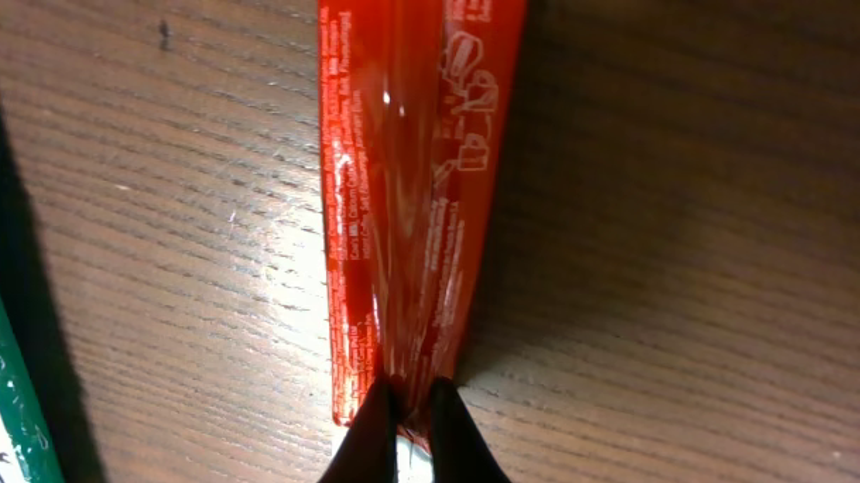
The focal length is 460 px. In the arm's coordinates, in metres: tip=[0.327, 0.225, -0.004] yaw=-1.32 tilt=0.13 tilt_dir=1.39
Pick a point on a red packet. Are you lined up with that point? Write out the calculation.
Red packet: pixel (415, 54)
Going straight down, the gripper lands at: (402, 420)
Error right in the picture: about 0.001 m
Error up in the picture: about 0.069 m
Picture right, in the arm's axes = (cos(yaw), sin(yaw)) = (cos(-1.32), sin(-1.32)) = (0.248, -0.969)
Picture up, in the arm's axes = (-sin(yaw), cos(yaw)) = (0.969, 0.248)
Move = error right * picture right + error up * picture up = 0.001 * (0.248, -0.969) + 0.069 * (0.969, 0.248) = (0.067, 0.016) m
Target = tip + move = (0.327, 0.225) + (0.067, 0.016) = (0.394, 0.241) m
Length of the move = sqrt(0.067^2 + 0.016^2) = 0.069 m
Lined up (within 0.02 m)? 0.069 >= 0.02, so no
